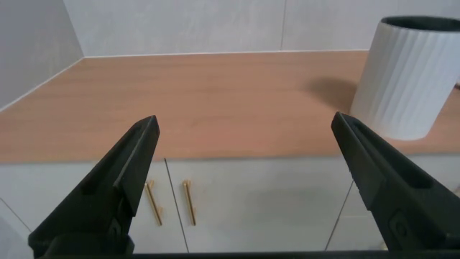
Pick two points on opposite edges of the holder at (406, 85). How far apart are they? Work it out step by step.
Physical span ≈ 23.0 cm
Edges: (390, 138), (429, 17)
Span in the image = √((429 - 390)² + (138 - 17)²) = 127 px
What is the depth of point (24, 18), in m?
0.65
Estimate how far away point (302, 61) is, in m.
0.84
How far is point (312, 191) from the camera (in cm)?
53.4
